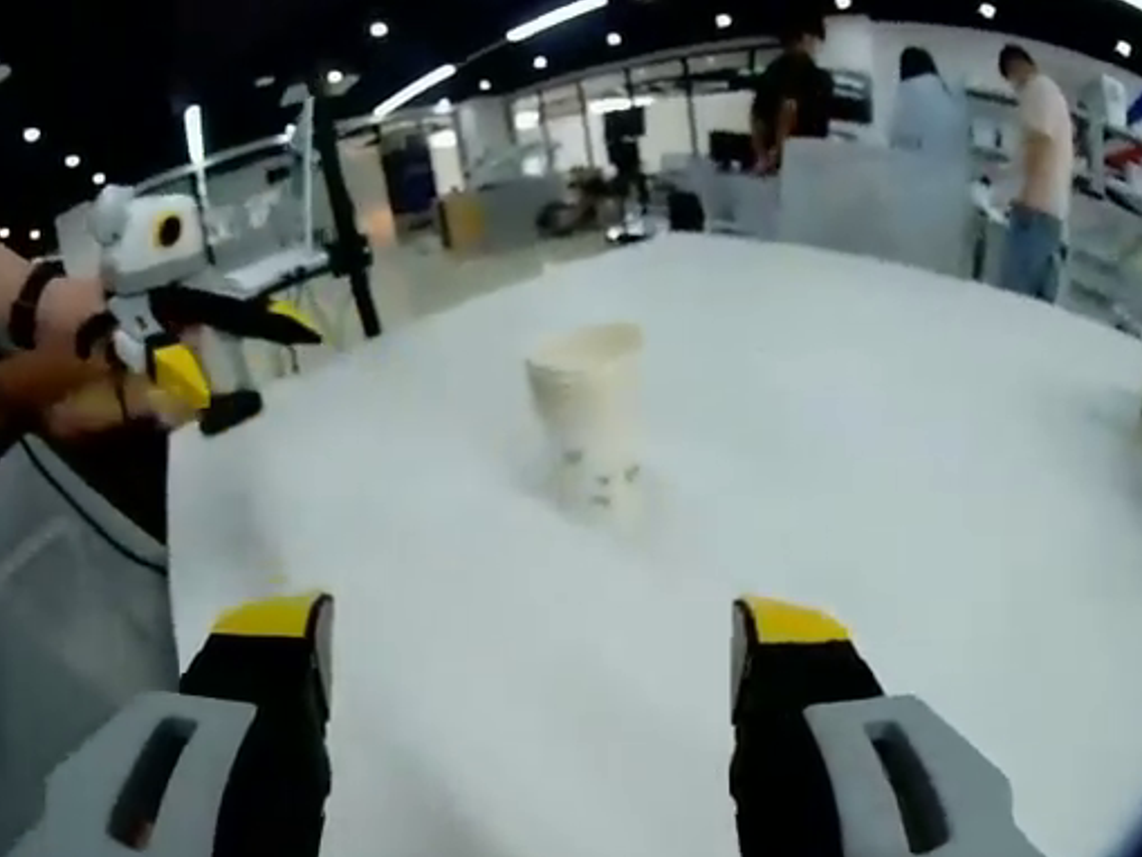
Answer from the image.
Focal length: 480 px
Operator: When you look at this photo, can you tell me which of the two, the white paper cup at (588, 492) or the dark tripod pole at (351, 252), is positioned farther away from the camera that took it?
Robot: I think the dark tripod pole.
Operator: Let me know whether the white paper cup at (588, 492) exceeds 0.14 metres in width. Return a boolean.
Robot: false
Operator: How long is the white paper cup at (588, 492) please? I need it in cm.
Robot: Roughly 12.5 centimetres.
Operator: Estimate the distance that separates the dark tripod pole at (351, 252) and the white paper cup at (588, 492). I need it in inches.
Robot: It comes to 26.8 inches.
